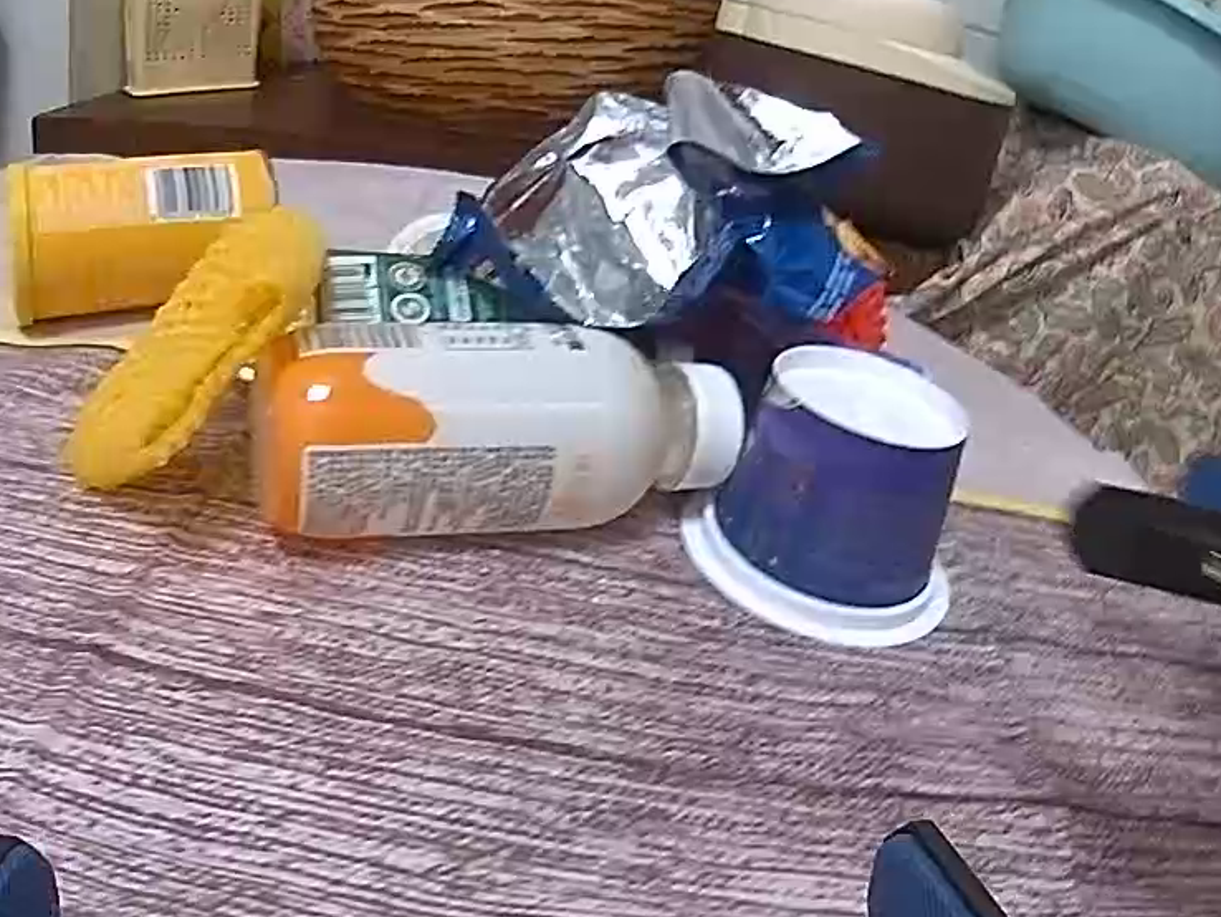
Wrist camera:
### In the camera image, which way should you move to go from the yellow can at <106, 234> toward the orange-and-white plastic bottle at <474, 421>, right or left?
right

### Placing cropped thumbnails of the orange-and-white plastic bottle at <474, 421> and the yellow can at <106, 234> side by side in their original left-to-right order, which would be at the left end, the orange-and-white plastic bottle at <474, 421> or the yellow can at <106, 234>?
the yellow can

